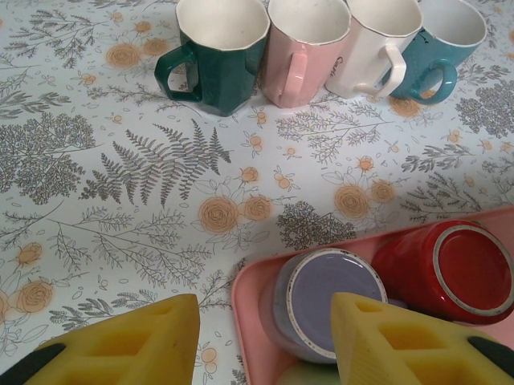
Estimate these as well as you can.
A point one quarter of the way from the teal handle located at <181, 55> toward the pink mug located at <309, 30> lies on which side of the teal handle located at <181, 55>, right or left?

Right

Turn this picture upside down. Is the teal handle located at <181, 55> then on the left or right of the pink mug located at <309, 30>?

Right

